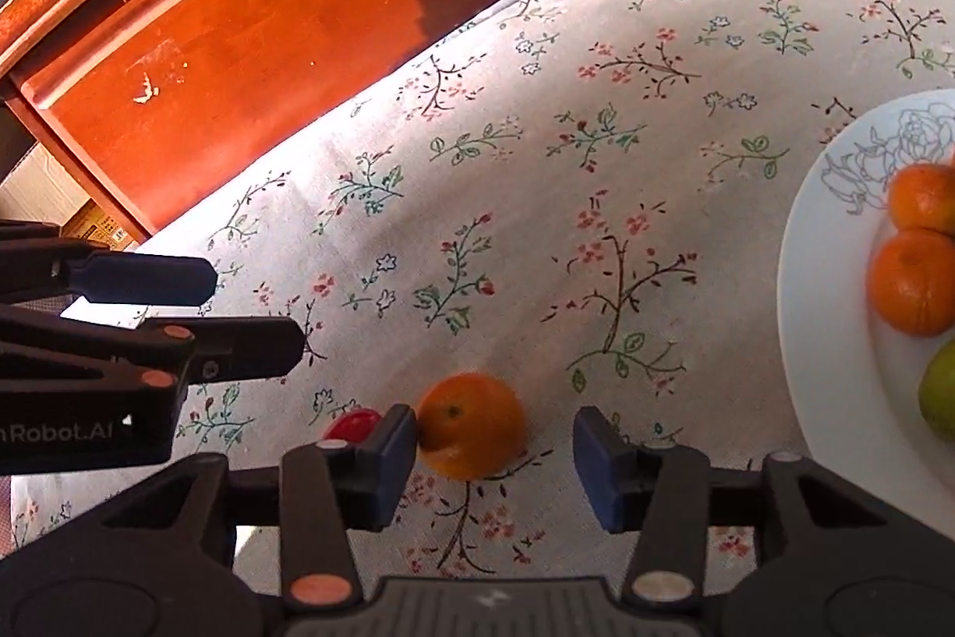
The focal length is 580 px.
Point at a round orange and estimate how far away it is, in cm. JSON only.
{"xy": [470, 418], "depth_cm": 15.6}
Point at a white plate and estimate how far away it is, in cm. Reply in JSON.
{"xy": [851, 372], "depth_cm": 14.2}
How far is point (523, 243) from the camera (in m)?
0.223
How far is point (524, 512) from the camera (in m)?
0.164
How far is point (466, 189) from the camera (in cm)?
25.1
